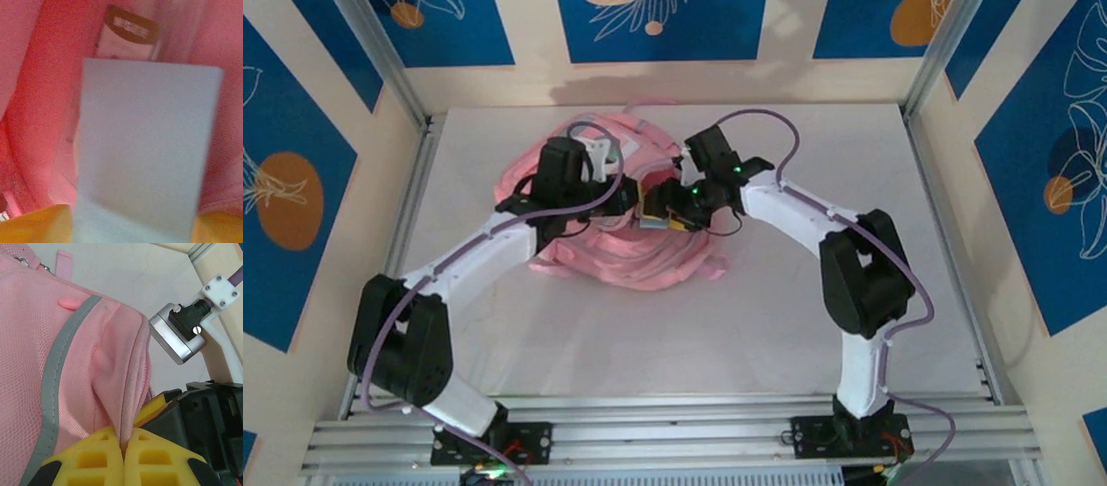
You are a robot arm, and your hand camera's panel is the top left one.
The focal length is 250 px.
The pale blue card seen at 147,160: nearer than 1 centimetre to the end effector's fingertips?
Nope.
